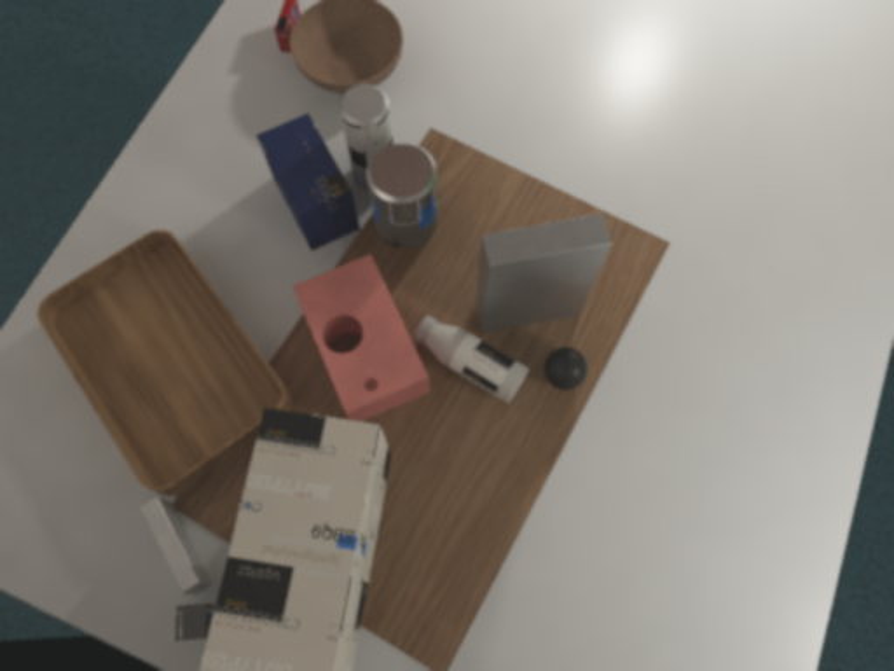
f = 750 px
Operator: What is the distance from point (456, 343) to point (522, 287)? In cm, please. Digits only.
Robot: 10
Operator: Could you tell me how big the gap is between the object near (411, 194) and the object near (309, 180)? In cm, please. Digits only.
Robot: 2
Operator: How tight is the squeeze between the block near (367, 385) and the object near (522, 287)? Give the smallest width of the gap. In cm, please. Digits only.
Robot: 8
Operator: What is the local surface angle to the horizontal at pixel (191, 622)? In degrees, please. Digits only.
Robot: 0
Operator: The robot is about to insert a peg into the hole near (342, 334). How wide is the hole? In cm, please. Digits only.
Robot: 4
